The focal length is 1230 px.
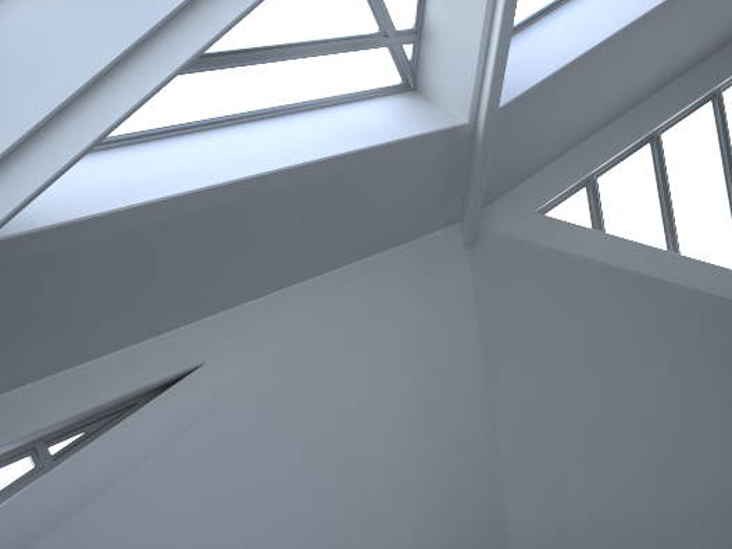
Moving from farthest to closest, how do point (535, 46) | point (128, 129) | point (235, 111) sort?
point (535, 46) → point (235, 111) → point (128, 129)

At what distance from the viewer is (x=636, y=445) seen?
19.2 m

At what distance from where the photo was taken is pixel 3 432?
1226cm

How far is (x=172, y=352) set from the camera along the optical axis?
1419cm

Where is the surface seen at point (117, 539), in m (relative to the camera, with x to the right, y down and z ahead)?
(-2.55, 2.73, 12.71)

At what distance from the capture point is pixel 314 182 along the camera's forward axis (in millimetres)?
15095

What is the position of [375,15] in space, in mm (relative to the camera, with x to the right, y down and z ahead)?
(137, -3341, 16206)

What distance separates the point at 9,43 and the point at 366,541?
808cm

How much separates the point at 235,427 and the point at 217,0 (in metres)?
5.18

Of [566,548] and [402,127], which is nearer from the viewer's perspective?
[402,127]

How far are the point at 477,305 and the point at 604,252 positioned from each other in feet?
7.71

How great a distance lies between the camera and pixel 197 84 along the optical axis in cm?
1412

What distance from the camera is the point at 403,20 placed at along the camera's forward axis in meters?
16.9

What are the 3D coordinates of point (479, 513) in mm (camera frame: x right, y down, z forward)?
(1689, 3546, 18062)

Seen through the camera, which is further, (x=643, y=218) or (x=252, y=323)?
(x=643, y=218)

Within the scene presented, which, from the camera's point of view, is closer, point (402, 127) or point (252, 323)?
point (252, 323)

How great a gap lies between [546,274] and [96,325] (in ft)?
28.3

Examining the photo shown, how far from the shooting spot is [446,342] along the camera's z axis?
60.2ft

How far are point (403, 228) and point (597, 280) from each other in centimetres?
375

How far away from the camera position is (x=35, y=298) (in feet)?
39.5

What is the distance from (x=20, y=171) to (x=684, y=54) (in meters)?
12.9

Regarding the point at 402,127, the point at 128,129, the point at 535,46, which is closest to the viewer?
the point at 128,129

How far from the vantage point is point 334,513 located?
15469 millimetres
